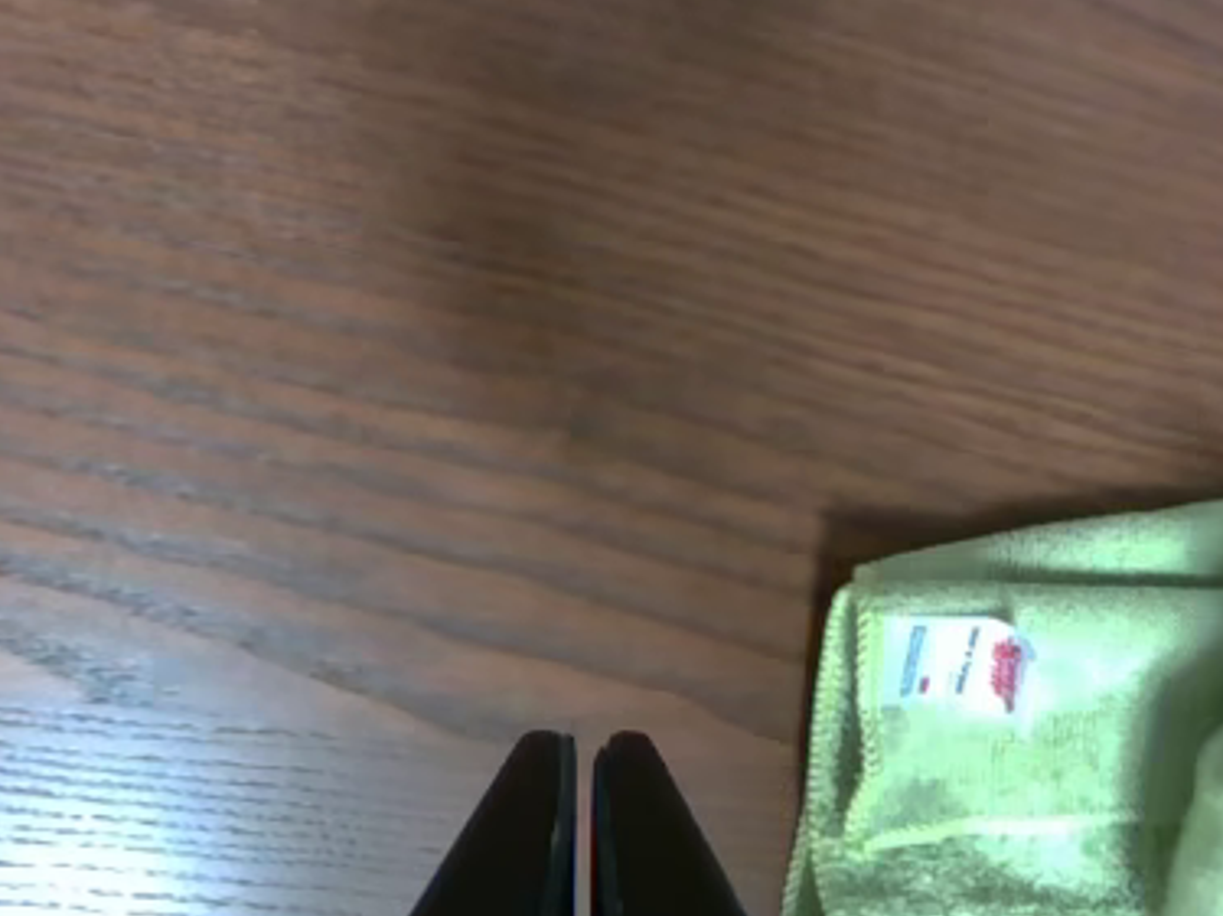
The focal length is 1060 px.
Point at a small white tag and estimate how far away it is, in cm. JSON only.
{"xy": [950, 656], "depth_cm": 23.6}
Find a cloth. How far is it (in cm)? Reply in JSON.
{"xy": [1182, 751], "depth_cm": 25.2}
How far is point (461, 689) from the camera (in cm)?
23.3
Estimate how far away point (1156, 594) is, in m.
0.254
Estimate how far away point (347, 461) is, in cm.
22.8
